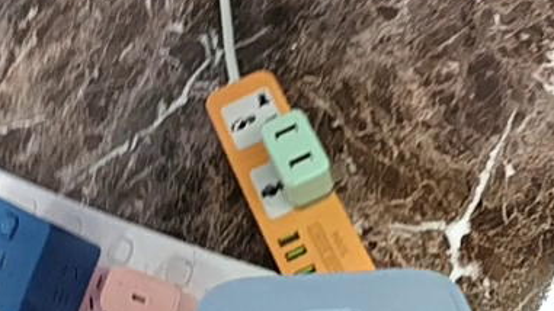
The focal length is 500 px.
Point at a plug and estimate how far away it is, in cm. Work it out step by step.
Position in the image: (291, 140)
Edges: (281, 114), (316, 199)
Span in the image = √((316 − 281)² + (199 − 114)²) = 92 px
True span ≈ 5.0 cm
Depth = focal length × true span / span in the image = 500 × 5.0 / 92 = 27.2 cm
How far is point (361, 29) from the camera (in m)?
0.38
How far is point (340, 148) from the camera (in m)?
0.34
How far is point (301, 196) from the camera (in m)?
0.27
